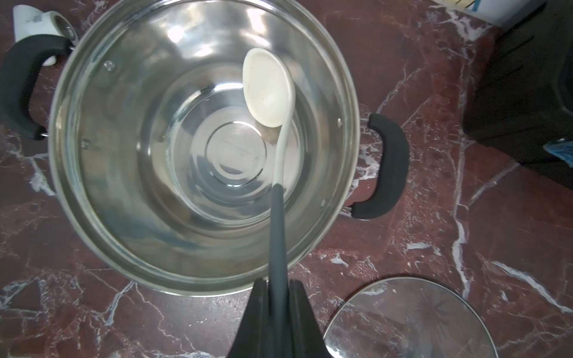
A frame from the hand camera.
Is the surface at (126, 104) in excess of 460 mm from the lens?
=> No.
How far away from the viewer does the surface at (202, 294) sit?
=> 155 mm.
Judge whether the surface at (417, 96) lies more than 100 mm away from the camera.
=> Yes.
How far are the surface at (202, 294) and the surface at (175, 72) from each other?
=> 238 mm.
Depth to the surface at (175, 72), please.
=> 251 mm.
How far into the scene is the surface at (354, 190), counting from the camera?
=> 287 mm.
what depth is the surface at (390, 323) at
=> 273 mm.
